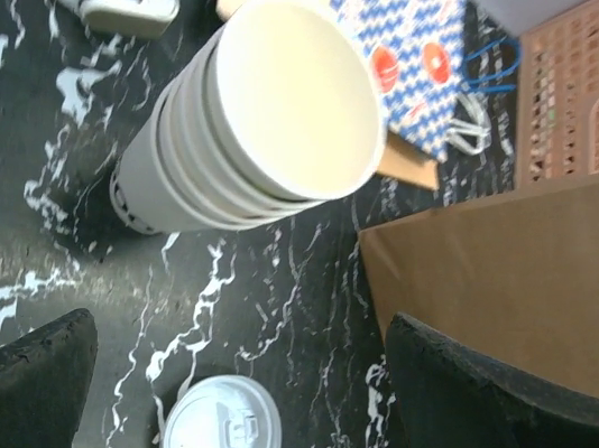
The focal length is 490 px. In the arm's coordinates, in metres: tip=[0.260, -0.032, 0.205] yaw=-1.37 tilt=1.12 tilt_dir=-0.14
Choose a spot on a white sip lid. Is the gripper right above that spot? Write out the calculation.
White sip lid: pixel (221, 446)
Spot straight below the gripper: (70, 321)
Error right in the image ≈ 0.108 m
Error up in the image ≈ -0.090 m
Image right, in the arm's axes = (cos(yaw), sin(yaw)) = (cos(-1.37), sin(-1.37)) = (0.199, -0.980)
Image up, in the arm's axes = (-sin(yaw), cos(yaw)) = (0.980, 0.199)
Move = error right * image right + error up * image up = 0.108 * (0.199, -0.980) + (-0.090) * (0.980, 0.199) = (-0.067, -0.124) m
Target = tip + move = (0.260, -0.032) + (-0.067, -0.124) = (0.193, -0.156) m
Length of the move = sqrt((-0.067)^2 + (-0.124)^2) = 0.141 m
Lined up (within 0.02 m)? 0.141 >= 0.02, so no
